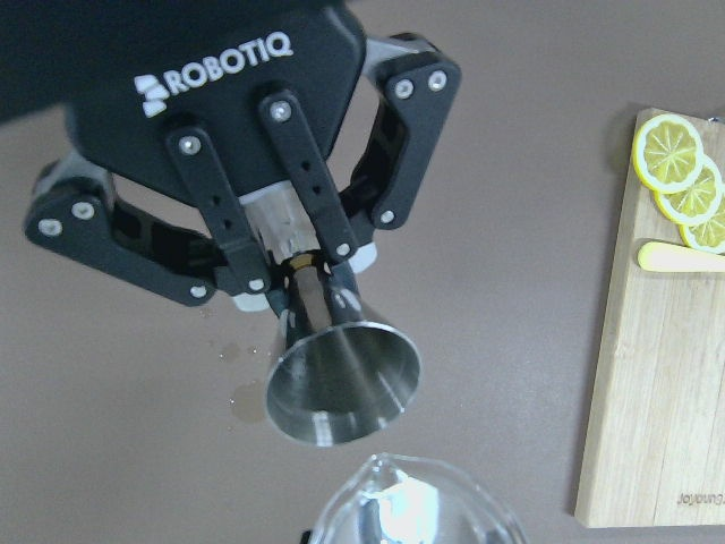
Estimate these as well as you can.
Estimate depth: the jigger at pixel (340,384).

~17.9cm

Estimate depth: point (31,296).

~31.6cm

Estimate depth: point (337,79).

~15.0cm

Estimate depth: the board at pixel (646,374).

~41.5cm

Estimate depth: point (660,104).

~41.5cm

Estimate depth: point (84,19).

~9.7cm

